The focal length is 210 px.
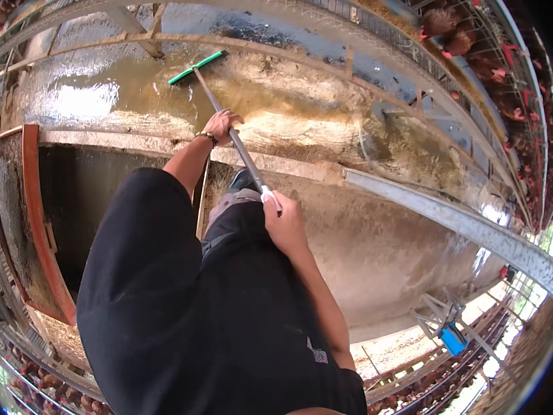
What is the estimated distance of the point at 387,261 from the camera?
1.725 m

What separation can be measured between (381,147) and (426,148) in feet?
2.238

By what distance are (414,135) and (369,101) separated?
1.978 ft

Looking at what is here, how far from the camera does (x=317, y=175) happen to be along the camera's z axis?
3.790ft

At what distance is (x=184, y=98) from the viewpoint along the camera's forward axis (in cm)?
107.0

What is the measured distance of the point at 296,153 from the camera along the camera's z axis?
1.289m

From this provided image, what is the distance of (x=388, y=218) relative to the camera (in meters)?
1.621

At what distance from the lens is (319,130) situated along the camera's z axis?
130.5 centimetres

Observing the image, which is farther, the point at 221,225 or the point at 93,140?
the point at 93,140

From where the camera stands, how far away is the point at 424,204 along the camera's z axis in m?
0.615

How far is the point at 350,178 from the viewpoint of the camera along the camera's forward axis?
111.3cm

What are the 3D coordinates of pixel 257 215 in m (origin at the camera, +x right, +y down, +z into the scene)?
(-0.041, 0.016, 0.453)

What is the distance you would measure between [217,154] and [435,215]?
981 mm

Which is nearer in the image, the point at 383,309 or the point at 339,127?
the point at 339,127

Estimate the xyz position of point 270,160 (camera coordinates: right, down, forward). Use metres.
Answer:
(-0.028, -0.236, 1.060)

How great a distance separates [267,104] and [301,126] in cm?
25.2

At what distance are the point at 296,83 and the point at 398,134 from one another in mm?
911

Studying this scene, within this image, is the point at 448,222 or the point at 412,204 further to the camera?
the point at 412,204

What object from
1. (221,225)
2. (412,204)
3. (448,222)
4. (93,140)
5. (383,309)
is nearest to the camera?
(221,225)

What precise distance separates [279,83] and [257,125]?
1.024 ft

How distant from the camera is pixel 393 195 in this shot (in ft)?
2.594

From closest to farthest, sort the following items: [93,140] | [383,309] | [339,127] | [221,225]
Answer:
1. [221,225]
2. [93,140]
3. [339,127]
4. [383,309]

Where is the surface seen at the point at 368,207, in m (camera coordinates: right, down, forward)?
(0.724, 0.003, 1.555)
